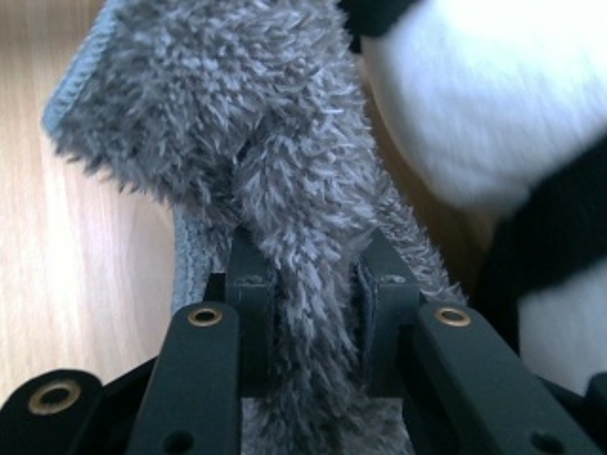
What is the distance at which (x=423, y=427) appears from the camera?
6.7cm

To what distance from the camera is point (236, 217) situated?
0.305 feet

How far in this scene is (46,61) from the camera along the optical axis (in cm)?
21.6

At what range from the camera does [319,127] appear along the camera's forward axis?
0.085 meters

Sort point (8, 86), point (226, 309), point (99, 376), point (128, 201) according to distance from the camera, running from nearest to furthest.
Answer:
point (226, 309) → point (99, 376) → point (128, 201) → point (8, 86)

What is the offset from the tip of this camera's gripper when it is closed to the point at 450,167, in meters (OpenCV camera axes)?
(0.046, -0.025, 0.019)

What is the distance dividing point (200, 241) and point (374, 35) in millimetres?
82

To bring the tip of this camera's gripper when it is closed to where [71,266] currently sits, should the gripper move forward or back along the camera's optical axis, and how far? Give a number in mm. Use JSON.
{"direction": "forward", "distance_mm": 69}

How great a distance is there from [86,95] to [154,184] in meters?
0.023

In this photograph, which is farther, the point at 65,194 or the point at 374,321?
the point at 65,194

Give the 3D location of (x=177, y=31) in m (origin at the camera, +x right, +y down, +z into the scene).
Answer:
(-0.026, -0.040, 0.082)

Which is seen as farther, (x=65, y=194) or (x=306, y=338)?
(x=65, y=194)

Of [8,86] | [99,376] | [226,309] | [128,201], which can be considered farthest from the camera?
[8,86]

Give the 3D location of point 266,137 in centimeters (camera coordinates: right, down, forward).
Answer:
(-0.8, -1.9, 8.6)

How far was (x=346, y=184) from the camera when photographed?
0.085 metres

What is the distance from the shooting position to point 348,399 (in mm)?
82

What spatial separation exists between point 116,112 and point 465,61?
90 mm

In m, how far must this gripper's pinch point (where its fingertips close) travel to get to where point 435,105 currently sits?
0.058

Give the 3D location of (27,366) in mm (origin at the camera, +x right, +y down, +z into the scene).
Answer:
(-120, 61, 169)

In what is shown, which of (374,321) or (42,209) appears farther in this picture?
(42,209)

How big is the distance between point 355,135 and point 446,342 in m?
0.044

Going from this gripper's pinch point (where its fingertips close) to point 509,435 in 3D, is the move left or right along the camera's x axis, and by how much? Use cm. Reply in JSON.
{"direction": "right", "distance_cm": 2.4}

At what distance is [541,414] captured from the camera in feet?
0.171

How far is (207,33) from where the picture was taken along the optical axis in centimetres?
8.2

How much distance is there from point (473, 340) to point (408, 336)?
1.1 centimetres

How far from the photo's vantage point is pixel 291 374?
81 mm
